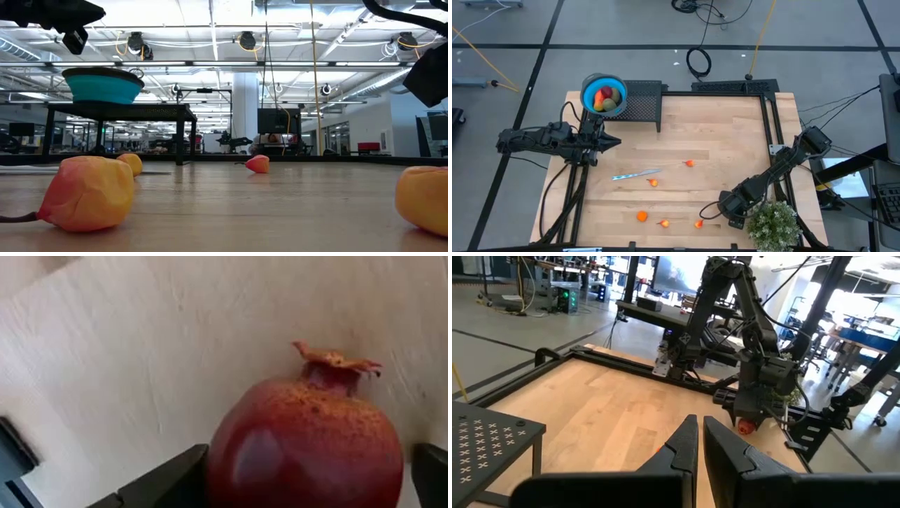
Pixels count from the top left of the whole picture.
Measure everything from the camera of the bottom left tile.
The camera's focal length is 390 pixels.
How far apart are the fingertips and the dark red round fruit at (304, 489) (centimetres)? Use a full sentence. From the end effector fingertips to the dark red round fruit at (304, 489) it is 2.9 cm.
